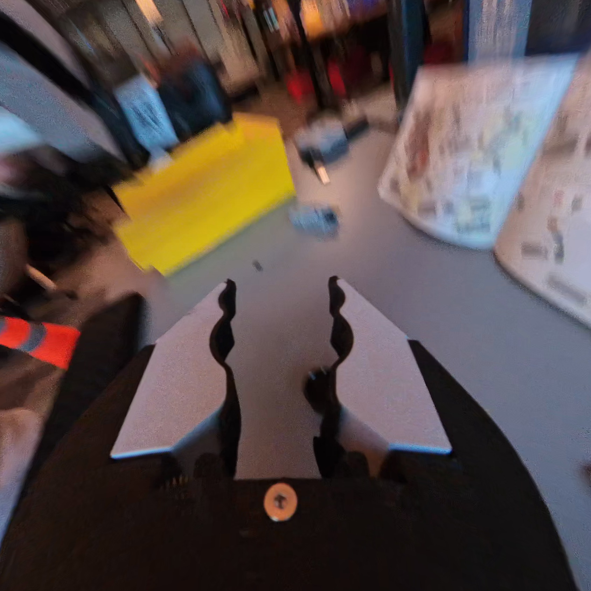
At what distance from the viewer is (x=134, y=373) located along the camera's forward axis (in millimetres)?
79

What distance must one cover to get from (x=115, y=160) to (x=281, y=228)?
0.28 m

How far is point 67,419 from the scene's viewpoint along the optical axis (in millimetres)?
274

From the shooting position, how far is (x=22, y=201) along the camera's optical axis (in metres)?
0.20

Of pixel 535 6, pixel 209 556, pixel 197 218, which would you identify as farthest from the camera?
pixel 197 218

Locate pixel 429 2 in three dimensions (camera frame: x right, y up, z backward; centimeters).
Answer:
(78.2, 172.4, -175.4)

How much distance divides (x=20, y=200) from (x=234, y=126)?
0.47m

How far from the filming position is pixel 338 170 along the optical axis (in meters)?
0.49

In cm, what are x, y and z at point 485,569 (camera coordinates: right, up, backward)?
(2.9, -4.1, -4.2)

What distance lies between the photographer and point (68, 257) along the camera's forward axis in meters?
3.06

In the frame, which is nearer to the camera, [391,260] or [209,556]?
[209,556]

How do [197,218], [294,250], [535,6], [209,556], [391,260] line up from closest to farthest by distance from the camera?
[209,556] → [535,6] → [391,260] → [294,250] → [197,218]

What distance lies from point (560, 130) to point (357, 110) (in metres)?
0.57

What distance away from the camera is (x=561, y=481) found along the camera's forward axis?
0.15 meters

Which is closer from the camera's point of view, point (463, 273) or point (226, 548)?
point (226, 548)

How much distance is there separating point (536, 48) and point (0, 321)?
1.44m

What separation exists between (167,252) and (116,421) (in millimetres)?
416

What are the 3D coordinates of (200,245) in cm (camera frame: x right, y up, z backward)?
(-15.7, 8.1, -46.0)

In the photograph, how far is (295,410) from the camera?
0.22 meters

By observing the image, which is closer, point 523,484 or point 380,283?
point 523,484

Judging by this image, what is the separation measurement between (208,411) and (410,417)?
5.0 centimetres

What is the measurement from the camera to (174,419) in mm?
67

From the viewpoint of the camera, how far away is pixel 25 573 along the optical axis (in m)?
0.04
